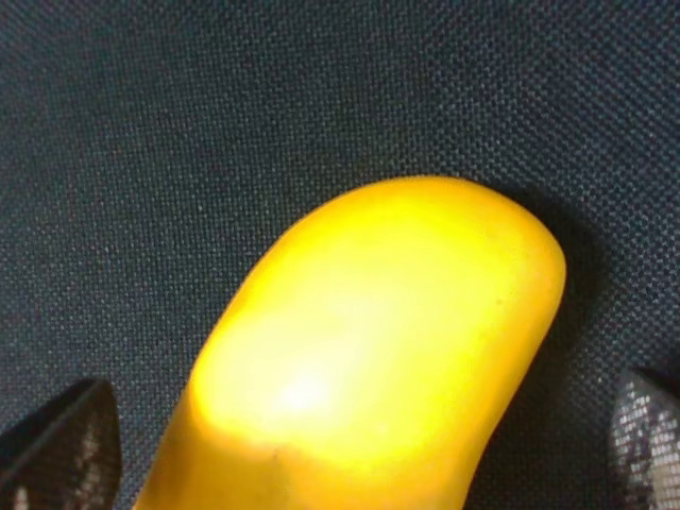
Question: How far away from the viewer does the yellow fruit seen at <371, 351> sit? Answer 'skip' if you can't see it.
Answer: 10.8 cm

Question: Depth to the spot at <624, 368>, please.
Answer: 15.0 cm

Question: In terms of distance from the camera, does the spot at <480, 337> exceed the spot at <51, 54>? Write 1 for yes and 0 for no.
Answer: 0

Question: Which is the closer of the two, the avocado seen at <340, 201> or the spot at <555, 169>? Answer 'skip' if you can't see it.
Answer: skip

